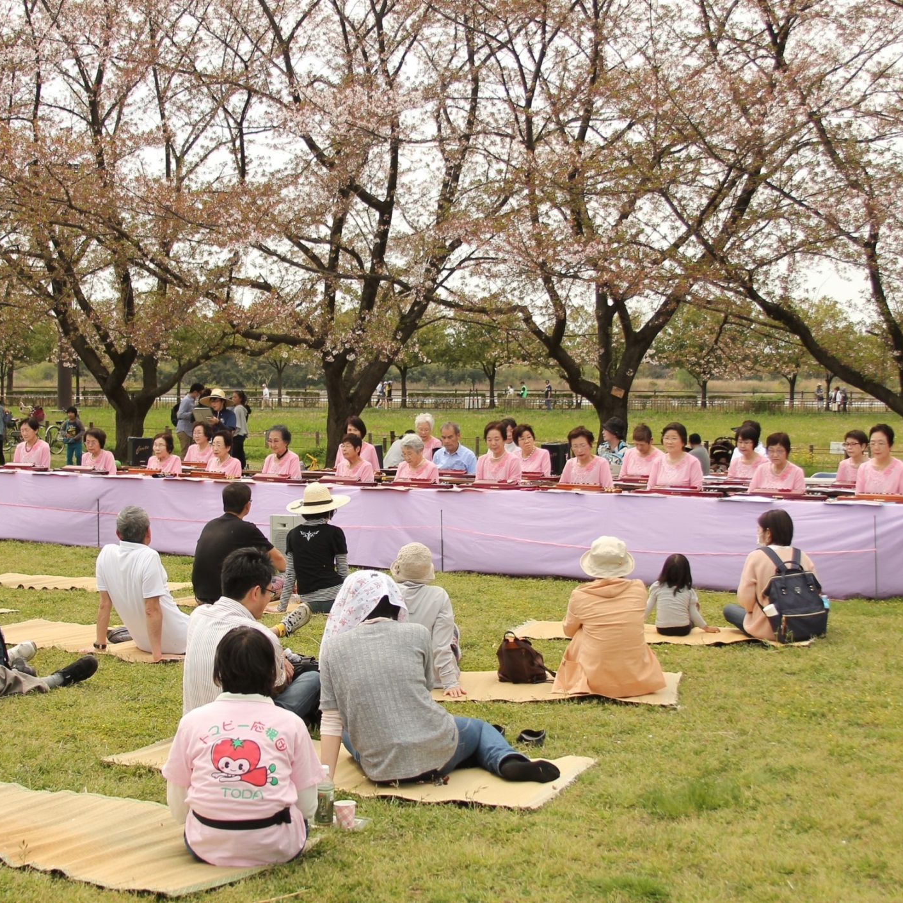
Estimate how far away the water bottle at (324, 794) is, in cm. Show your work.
Edge pixels: (327, 765), (322, 825)
Physical span ≈ 25.8 cm
Span in pixels = √((327 - 322)² + (825 - 765)²) = 60 px
Focal length ≈ 1120 px
Depth = focal length × physical span / span in pixels = 1120 × 25.8 / 60 = 481.6 cm
